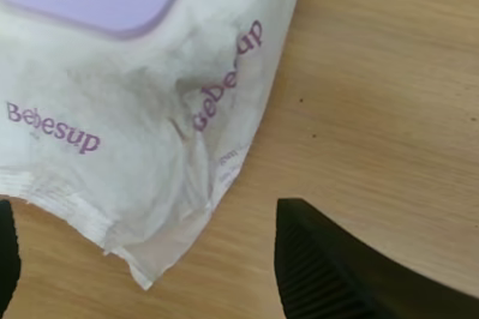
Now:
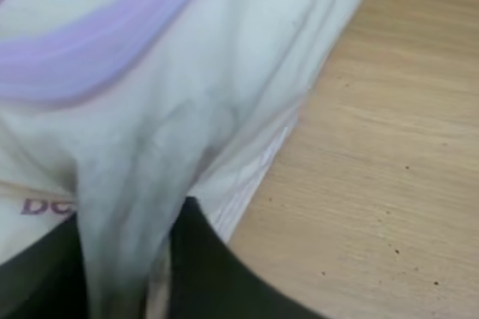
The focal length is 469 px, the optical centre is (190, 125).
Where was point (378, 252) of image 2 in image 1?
[457, 119]
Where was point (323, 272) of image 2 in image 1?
[407, 133]
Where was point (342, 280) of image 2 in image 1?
[423, 139]
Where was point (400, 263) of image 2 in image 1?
[476, 128]
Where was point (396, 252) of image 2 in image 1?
[473, 120]
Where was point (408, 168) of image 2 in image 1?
out of view
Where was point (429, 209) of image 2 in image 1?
out of view
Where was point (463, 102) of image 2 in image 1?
out of view
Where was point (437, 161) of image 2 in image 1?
out of view
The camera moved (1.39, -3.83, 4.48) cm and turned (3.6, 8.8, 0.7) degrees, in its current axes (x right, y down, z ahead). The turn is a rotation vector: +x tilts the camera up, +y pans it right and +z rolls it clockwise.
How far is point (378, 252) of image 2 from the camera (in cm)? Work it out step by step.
In image 1: (457, 119)
Lens distortion: small
With the camera's turn undone = (457, 119) rotated by (-3.6, -8.8, -0.7) degrees = (369, 145)
Disparity in y = 145 − 252 = -107 px
Pixels from centre = 145 − 125 = 20 px
Depth = (focal length × move down − pixels from centre × move ahead) ÷ disparity = (469 × (-3.83) − 20 × 4.48) ÷ (-107) = (-1796.27 − 89.6) ÷ (-107) = -1885.87 ÷ (-107) = 17.6 cm
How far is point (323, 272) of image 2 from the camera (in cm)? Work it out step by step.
In image 1: (407, 133)
Lens distortion: small
With the camera's turn undone = (407, 133) rotated by (-3.6, -8.8, -0.7) degrees = (325, 159)
Disparity in y = 159 − 272 = -113 px
Pixels from centre = 159 − 125 = 34 px
Depth = (focal length × move down − pixels from centre × move ahead) ÷ disparity = (469 × (-3.83) − 34 × 4.48) ÷ (-113) = (-1796.27 − 152.32) ÷ (-113) = -1948.59 ÷ (-113) = 17.2 cm
